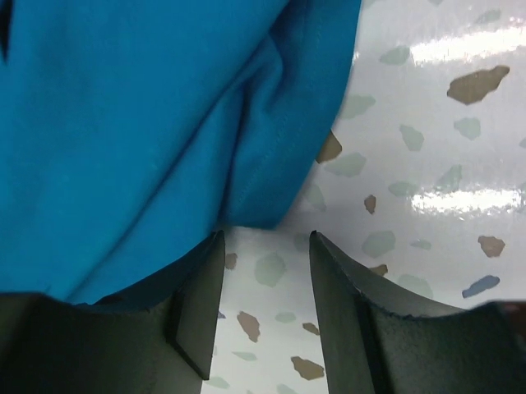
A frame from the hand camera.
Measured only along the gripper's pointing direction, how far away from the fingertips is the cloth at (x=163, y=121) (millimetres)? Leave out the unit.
26

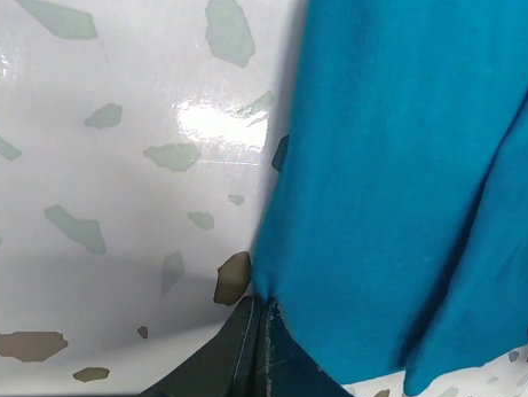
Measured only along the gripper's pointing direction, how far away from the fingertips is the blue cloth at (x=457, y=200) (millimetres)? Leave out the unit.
33

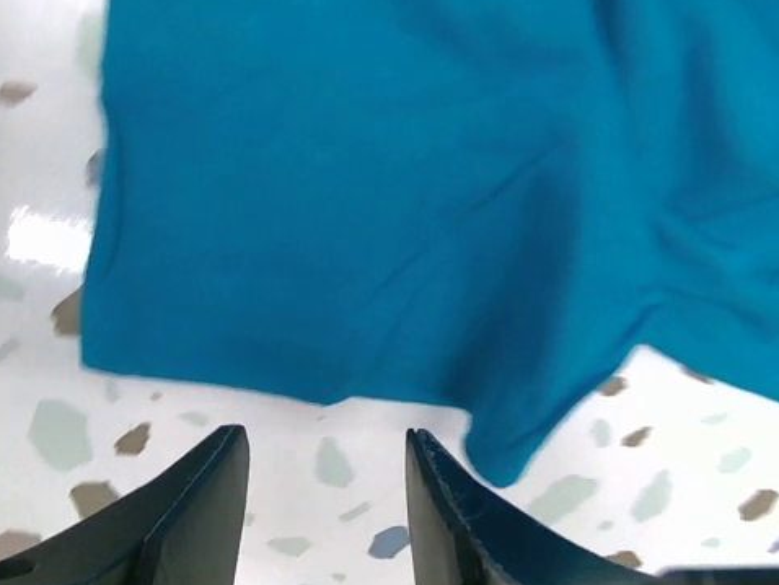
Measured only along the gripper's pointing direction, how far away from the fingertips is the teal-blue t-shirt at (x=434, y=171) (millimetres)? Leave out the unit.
73

